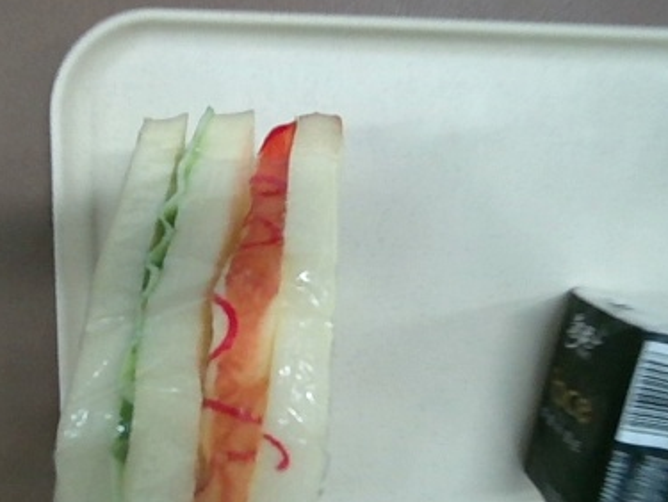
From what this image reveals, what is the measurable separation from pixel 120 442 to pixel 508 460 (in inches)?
7.98

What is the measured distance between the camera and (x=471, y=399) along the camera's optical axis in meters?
0.269

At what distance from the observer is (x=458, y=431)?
0.887 ft

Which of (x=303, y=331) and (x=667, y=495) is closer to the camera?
(x=303, y=331)

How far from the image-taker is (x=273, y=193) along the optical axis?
141mm

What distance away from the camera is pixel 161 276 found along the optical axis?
0.125 metres

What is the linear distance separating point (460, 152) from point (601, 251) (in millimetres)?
66

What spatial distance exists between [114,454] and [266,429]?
0.024 m

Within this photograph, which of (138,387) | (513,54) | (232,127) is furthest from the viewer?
(513,54)

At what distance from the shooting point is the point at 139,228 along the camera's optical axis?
0.441 feet

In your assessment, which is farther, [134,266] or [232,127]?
[232,127]

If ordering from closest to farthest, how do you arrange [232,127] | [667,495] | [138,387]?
[138,387] < [232,127] < [667,495]

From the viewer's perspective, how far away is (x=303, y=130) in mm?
156

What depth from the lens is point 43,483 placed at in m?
0.257

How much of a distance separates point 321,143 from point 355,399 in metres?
0.136

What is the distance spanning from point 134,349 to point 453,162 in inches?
6.47

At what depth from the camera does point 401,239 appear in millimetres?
255

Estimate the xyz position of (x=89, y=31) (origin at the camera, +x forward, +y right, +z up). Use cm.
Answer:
(22.8, -8.2, 7.4)

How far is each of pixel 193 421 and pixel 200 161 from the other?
5.9 cm

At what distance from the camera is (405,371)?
264 mm

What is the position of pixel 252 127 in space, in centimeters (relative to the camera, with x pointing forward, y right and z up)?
(15.5, -1.9, 2.8)

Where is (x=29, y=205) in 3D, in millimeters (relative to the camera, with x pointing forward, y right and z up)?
(240, -109, 16)
